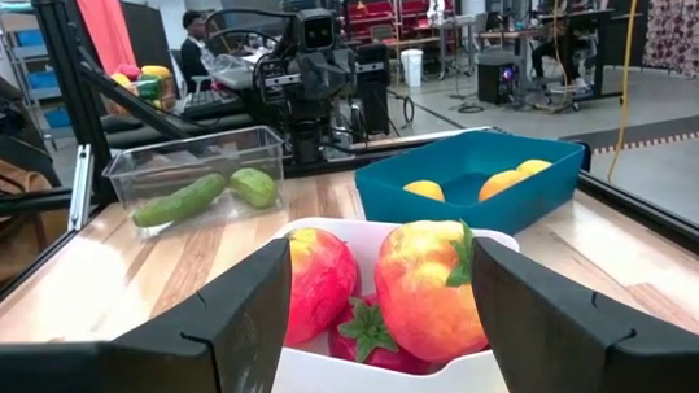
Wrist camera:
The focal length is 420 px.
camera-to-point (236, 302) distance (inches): 2.8
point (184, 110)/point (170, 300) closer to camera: point (170, 300)
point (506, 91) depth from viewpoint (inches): 168.5
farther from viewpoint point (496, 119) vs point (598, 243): point (496, 119)
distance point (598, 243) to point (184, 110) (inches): 31.6
